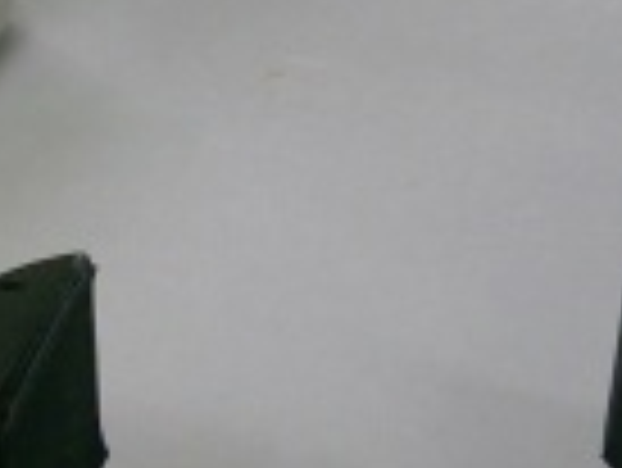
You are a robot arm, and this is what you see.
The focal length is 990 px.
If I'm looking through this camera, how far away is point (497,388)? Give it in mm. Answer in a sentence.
Point (497,388) sits about 150 mm away.

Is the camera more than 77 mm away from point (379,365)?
yes

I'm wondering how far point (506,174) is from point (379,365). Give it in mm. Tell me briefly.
approx 52 mm

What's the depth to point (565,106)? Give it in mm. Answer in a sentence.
I'd estimate 201 mm.

